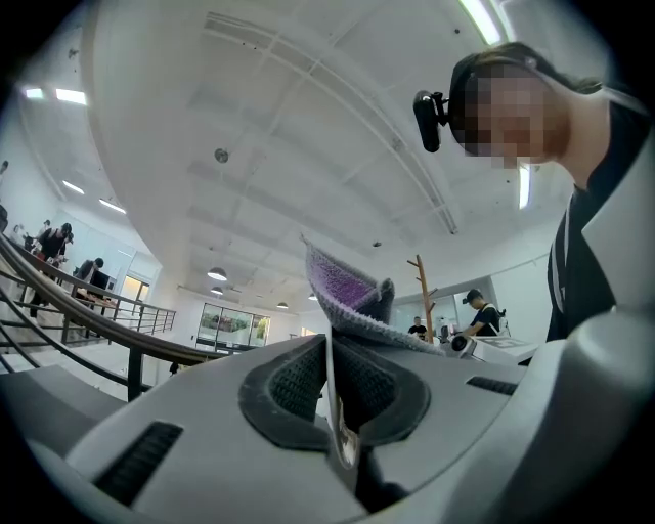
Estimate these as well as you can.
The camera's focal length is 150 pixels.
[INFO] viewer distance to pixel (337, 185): 2.69m
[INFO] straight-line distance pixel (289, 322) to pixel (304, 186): 5.96m
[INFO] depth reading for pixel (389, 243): 4.22m
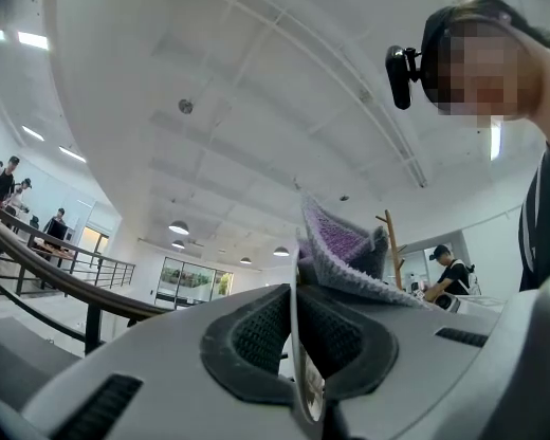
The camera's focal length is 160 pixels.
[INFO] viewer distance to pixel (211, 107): 2.28m
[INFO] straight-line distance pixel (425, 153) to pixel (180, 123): 4.85m
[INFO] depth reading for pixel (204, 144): 3.02m
